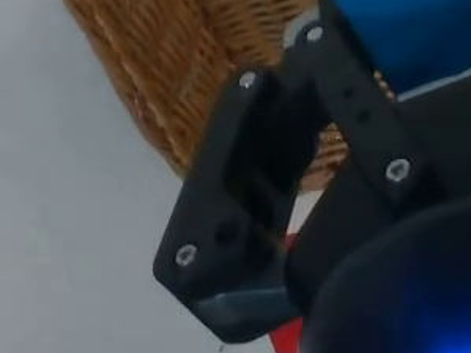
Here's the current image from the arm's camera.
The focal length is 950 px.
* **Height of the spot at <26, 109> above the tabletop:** 0 centimetres
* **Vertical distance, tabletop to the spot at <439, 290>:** 29 centimetres
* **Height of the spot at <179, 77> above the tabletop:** 4 centimetres
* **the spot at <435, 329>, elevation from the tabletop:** 30 centimetres
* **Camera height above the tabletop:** 36 centimetres
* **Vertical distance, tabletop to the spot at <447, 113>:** 25 centimetres
